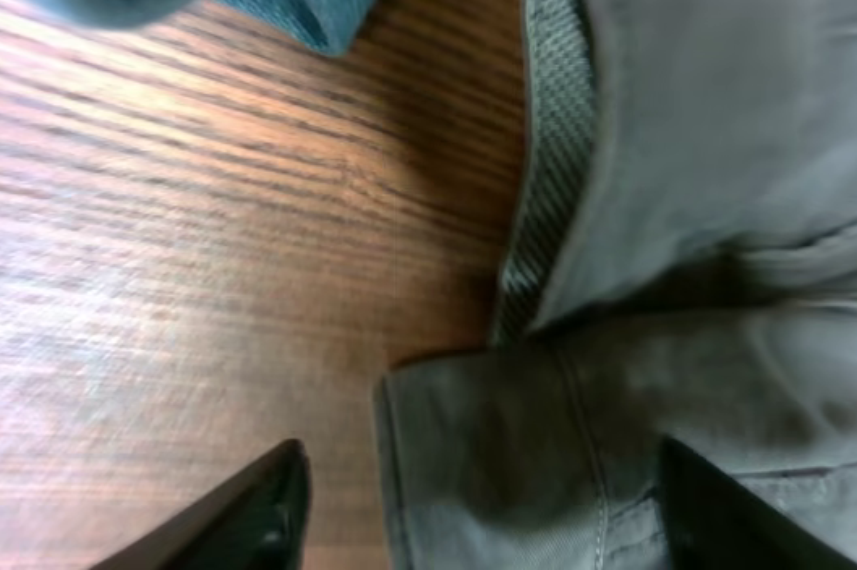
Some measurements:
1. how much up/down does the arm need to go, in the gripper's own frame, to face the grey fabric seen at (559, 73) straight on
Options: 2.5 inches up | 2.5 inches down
2.5 inches up
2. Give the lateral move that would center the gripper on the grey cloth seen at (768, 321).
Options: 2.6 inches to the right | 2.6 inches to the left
2.6 inches to the right
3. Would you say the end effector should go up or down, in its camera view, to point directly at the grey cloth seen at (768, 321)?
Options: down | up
up
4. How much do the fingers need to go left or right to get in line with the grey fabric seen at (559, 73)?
0.5 inches to the right
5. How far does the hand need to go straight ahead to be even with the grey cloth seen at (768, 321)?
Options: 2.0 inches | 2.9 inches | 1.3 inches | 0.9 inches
1.3 inches
